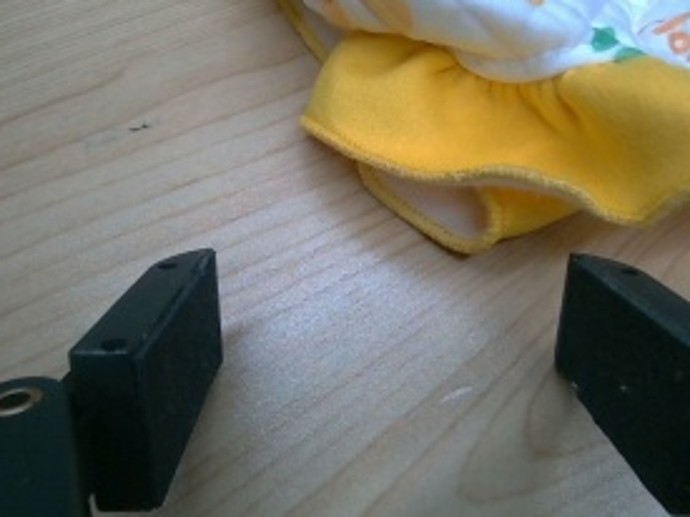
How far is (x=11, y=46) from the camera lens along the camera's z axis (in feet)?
0.48

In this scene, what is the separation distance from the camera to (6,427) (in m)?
0.06

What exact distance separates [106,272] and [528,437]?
90 mm

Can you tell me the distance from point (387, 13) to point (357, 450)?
8.5cm

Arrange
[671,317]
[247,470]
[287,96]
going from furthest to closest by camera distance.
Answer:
1. [287,96]
2. [247,470]
3. [671,317]

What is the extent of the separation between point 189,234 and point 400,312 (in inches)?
1.91

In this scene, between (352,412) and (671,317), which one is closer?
(671,317)

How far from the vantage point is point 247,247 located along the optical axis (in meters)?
0.12

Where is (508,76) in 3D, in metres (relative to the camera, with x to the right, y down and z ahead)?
(0.034, -0.038, 0.113)

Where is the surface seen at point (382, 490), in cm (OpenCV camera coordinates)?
(0.7, 4.1, 9.5)

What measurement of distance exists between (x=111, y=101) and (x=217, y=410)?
0.09 metres

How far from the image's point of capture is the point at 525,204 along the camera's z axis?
107mm

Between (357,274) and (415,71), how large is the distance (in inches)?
1.76

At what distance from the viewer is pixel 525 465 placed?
0.322 feet

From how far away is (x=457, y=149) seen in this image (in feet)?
0.37

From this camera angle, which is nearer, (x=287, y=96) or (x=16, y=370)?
(x=16, y=370)

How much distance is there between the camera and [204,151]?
5.13 inches

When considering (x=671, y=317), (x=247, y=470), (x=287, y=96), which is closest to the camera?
(x=671, y=317)

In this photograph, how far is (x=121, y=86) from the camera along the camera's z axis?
0.14 metres

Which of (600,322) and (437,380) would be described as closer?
(600,322)

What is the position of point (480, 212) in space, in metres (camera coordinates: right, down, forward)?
(0.028, -0.009, 0.111)

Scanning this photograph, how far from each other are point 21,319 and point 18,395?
0.176 feet

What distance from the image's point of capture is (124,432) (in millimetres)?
64
